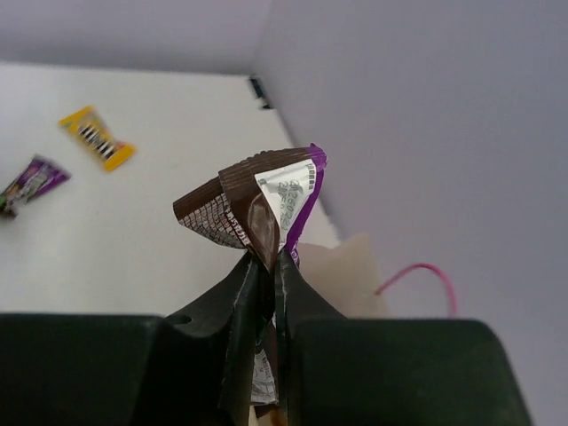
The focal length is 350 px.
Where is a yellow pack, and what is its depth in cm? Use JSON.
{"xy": [83, 124], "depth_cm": 61.5}
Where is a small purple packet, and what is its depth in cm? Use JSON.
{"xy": [42, 175], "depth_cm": 53.5}
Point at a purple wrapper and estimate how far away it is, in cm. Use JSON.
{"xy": [318, 155], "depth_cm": 15.0}
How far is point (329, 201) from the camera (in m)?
0.757
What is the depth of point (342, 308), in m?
0.390
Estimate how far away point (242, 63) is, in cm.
90.1
